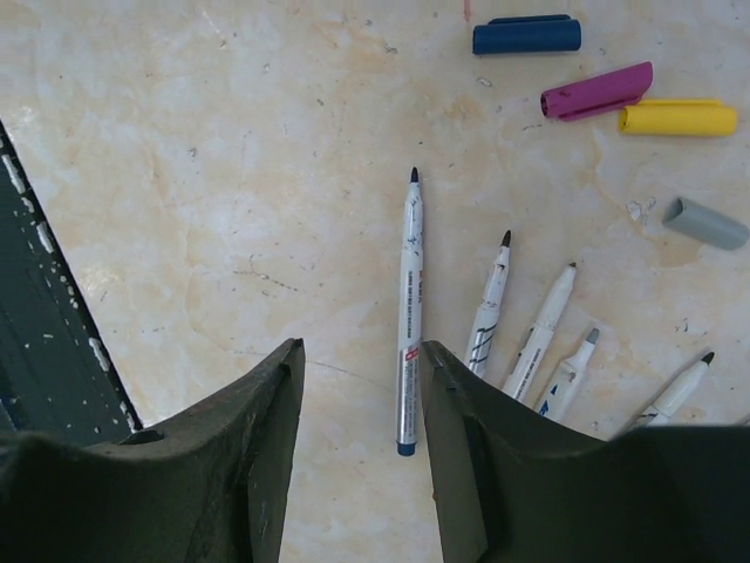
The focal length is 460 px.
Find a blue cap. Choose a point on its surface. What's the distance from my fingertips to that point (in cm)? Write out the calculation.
Where the fingertips would meet: at (363, 347), depth ≈ 14.9 cm
Blue cap: at (537, 34), depth ≈ 18.1 cm
Ahead = object depth - fingertip depth = 18.1 - 14.9 = 3.2 cm
Right of the fingertips ≈ 6.8 cm
Down from the fingertips ≈ -12.0 cm
Distance = sqrt(ahead^2 + right^2 + down^2) = sqrt(3.2^2 + 6.8^2 + (-12.0)^2) = 14.2 cm
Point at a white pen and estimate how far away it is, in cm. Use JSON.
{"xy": [517, 386], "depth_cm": 20.9}
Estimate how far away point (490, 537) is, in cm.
6.7
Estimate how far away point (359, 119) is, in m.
0.20
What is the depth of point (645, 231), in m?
0.20
